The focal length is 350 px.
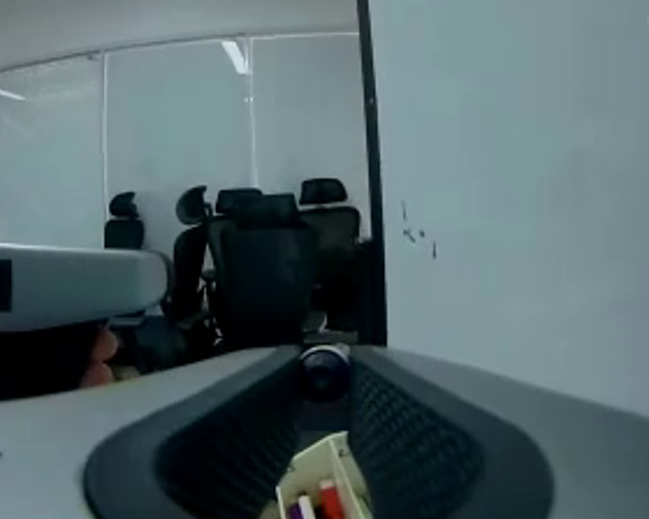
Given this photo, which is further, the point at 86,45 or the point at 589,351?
the point at 86,45

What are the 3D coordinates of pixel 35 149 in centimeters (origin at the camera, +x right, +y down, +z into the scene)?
(-219.3, -73.0, 210.4)

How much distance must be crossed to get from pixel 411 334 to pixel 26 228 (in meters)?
3.088

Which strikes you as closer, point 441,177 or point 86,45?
point 441,177

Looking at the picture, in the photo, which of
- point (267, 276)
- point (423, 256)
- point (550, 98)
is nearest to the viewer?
point (550, 98)

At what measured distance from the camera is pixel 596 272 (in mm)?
97

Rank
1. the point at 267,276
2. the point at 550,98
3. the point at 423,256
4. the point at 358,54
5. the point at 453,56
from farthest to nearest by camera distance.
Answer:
the point at 358,54, the point at 267,276, the point at 423,256, the point at 453,56, the point at 550,98

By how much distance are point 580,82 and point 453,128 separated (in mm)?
78

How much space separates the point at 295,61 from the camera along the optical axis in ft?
6.912

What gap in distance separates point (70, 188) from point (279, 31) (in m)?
1.902

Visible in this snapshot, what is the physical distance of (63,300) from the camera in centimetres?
11.9

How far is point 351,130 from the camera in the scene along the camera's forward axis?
224.2cm

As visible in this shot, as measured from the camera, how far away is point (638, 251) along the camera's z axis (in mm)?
81

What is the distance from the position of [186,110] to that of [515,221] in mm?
2453

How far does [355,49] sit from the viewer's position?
2.109 metres

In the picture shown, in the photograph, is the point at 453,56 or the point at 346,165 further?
the point at 346,165

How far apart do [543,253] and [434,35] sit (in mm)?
126

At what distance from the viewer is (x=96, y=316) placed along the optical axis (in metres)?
0.129

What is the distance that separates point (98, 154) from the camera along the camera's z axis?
215.3 centimetres

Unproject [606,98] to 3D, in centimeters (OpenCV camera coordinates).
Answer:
(8.4, -4.3, 7.9)

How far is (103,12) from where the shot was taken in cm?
186.4

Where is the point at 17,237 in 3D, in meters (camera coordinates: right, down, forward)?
(-2.401, -0.060, 2.241)

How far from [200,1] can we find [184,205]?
1.615m
